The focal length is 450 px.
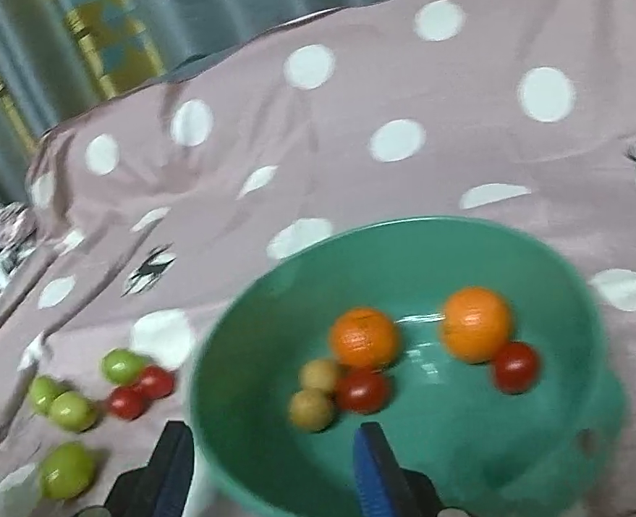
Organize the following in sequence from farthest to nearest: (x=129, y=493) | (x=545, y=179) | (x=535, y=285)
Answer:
(x=545, y=179)
(x=535, y=285)
(x=129, y=493)

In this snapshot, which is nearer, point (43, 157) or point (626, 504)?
point (626, 504)

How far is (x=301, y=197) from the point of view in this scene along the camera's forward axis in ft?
1.75

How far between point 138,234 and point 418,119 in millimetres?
428

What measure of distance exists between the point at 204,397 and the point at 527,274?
0.19 meters

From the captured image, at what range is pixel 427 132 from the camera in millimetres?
535

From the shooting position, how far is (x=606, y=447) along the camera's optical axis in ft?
0.41

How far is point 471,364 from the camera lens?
0.26 meters

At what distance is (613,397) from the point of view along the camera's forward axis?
13.6 centimetres

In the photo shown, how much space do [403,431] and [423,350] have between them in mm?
62

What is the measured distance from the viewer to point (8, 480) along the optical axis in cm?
29.0

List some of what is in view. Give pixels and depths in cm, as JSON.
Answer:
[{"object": "green bowl", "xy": [549, 465], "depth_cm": 12.2}]

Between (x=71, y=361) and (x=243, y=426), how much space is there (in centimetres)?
26.1

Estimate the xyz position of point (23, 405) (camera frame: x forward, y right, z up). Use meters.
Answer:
(0.360, -0.298, -0.141)

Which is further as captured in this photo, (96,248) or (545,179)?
(96,248)

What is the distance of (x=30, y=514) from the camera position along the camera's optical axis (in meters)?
0.25

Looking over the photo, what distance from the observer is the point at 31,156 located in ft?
3.85

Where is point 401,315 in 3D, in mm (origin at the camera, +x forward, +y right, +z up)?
(300, 57, -38)
